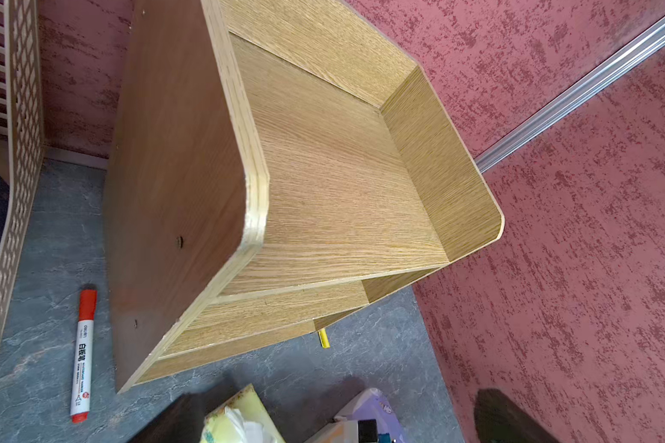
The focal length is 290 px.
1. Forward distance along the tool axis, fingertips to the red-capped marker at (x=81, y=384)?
I'd say 16.6cm.
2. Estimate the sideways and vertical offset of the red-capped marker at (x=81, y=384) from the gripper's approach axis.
Move 29.9cm left and 20.1cm down.
